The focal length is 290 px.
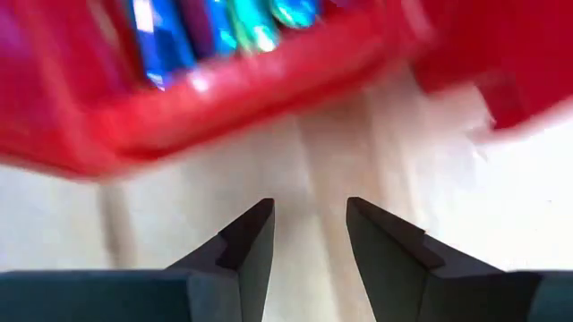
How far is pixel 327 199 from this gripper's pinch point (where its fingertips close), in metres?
0.013

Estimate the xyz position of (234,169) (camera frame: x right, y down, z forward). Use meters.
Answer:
(-0.021, 0.003, 0.119)

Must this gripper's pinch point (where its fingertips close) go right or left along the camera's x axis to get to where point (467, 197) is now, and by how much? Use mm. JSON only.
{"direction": "right", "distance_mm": 65}

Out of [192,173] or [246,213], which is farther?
[192,173]

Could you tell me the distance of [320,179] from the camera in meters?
0.120

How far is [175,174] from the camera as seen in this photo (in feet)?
0.389

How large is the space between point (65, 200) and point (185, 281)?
0.114m

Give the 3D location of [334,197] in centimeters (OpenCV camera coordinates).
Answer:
(2.0, 1.4, 12.0)

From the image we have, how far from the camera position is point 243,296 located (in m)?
0.059

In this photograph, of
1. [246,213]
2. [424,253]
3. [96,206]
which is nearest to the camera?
[424,253]

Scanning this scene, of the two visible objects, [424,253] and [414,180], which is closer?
[424,253]

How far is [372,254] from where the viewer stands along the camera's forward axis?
3.31 inches

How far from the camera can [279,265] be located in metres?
0.118

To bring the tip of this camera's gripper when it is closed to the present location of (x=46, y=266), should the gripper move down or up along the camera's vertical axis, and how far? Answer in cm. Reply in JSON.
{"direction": "down", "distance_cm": 2.4}

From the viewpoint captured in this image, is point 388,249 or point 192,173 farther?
point 192,173

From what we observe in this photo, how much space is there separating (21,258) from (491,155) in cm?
19.7

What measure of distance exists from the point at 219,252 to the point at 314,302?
6.9cm

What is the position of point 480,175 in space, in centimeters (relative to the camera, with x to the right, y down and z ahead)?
(8.1, 0.6, 12.1)

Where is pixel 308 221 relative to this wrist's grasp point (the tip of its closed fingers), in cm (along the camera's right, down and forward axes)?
(-0.1, 0.6, 1.0)

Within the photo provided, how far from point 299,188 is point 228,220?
3.2 cm

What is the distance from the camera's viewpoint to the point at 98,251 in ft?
0.383

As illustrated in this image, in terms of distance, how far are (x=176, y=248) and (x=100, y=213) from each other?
0.034m

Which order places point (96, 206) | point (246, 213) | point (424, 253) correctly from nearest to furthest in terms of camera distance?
point (424, 253) → point (246, 213) → point (96, 206)

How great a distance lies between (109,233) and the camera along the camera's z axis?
11.7 cm

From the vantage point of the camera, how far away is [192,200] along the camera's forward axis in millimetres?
118

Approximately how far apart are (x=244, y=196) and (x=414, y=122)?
0.077m

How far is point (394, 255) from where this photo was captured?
72 mm
